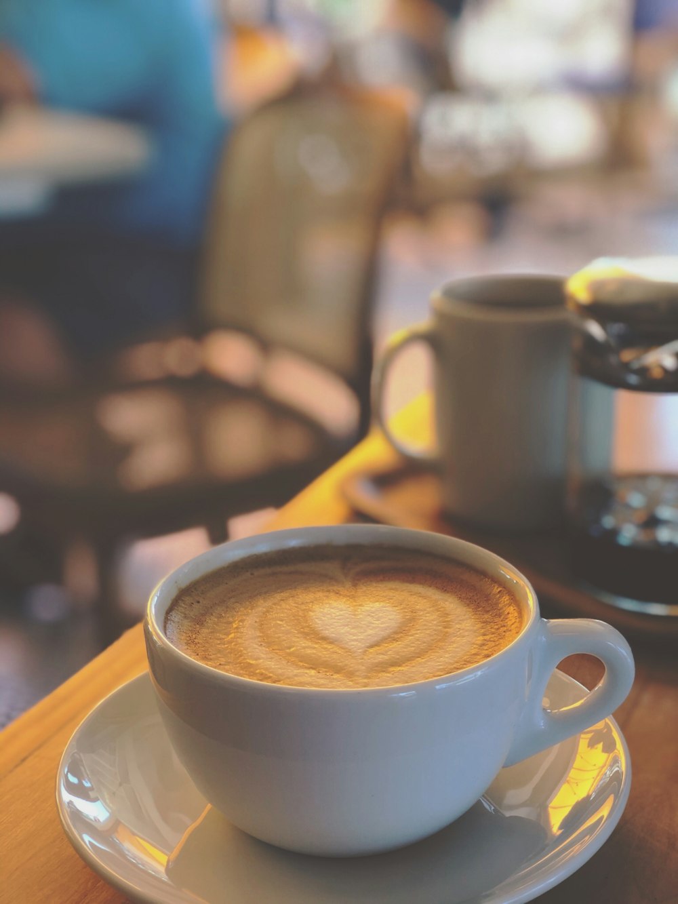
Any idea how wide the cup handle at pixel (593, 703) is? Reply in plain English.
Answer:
My estimate is 2.6 cm.
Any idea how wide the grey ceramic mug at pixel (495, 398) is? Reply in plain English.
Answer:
My estimate is 10.0 cm.
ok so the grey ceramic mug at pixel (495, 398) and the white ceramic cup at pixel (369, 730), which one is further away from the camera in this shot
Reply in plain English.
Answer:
The grey ceramic mug is more distant.
